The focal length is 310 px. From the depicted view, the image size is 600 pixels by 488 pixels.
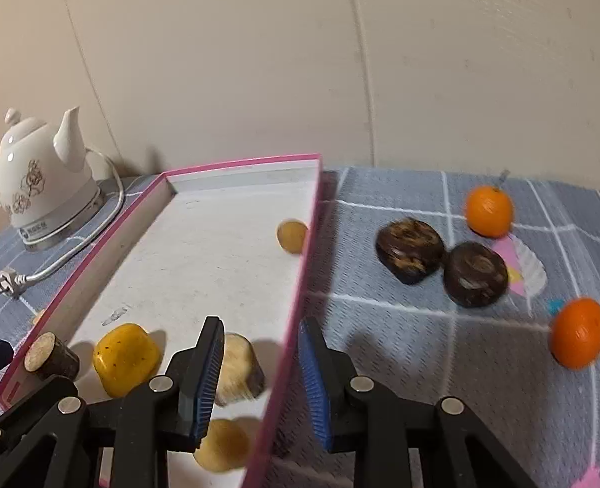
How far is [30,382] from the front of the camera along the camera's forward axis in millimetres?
142

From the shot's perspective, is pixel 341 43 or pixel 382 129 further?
pixel 382 129

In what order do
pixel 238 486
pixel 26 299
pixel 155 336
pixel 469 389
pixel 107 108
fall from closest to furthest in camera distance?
pixel 238 486, pixel 469 389, pixel 155 336, pixel 26 299, pixel 107 108

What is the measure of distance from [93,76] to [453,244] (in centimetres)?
50.0

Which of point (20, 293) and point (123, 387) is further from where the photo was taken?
point (20, 293)

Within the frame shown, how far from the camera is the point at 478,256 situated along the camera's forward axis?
0.546 feet

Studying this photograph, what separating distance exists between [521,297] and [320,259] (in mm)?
146

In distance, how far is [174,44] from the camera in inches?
11.26

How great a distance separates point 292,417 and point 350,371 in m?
0.069

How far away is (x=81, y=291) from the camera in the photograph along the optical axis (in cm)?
20.8

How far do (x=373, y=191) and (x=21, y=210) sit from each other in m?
0.415

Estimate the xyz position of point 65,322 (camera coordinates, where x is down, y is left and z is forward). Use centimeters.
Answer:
(6.3, 18.3, 18.7)

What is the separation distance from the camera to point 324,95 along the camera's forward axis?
0.291m

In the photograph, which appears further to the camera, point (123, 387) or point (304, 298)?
point (304, 298)

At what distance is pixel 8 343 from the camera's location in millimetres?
134

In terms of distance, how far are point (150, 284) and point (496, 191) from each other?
0.278 meters

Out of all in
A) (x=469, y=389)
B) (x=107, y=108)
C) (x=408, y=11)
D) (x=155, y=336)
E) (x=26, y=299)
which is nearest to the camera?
(x=469, y=389)

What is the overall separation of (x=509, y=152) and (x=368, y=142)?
0.156 m

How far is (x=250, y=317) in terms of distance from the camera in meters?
0.187

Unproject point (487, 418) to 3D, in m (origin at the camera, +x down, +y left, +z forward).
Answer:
(0.084, -0.095, 0.113)

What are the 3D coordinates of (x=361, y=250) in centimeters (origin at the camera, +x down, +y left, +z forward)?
(0.5, -4.5, 22.2)

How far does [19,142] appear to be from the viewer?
25.1 cm

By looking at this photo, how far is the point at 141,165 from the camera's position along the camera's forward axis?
427 mm
